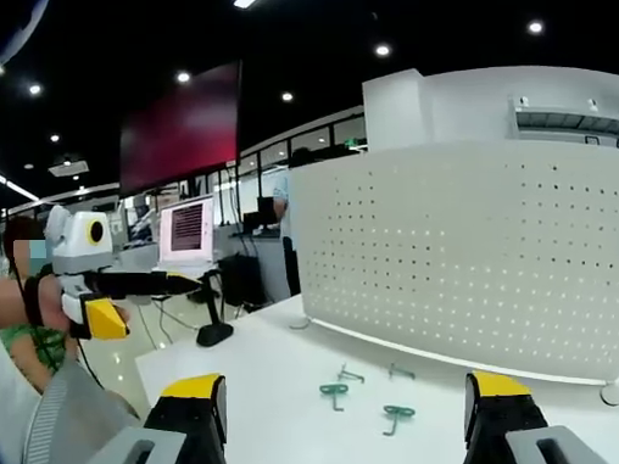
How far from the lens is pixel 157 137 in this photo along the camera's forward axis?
75.5 centimetres

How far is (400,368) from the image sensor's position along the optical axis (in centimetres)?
37.9

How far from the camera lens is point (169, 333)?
222.6cm

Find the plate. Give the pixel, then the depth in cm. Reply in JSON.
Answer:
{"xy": [488, 255], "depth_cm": 31.1}

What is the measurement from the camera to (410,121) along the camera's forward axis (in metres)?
2.440

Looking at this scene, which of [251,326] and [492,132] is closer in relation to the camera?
[251,326]

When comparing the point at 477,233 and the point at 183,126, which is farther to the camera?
the point at 183,126

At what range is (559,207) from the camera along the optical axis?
0.223m

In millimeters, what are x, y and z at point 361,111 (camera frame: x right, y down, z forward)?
(743, -1896, 3649)

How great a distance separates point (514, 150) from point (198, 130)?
794mm

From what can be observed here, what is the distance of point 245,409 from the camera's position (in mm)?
317

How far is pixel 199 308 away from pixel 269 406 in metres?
2.871

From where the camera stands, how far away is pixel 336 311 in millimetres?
549

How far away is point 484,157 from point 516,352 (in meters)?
0.313

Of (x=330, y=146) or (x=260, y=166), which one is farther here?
(x=260, y=166)

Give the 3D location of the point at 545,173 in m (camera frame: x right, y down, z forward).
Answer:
(0.312, -0.092, 0.233)

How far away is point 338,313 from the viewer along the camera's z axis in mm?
548

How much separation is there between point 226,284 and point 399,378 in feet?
8.968
